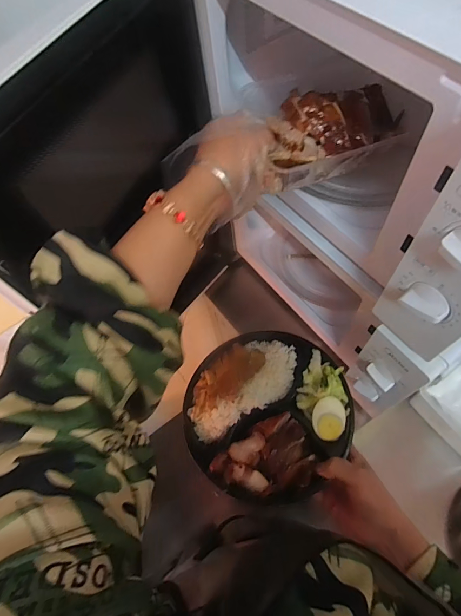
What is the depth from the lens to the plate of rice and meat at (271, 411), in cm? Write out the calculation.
Edge pixels: (267, 330), (267, 505)
Actual span across the view ~ 21.9 cm
Apparent span = 505 - 330 = 175 px
Focal length ~ 350 px
Distance from the camera = focal length * actual span / apparent span = 350 * 21.9 / 175 = 43.8 cm
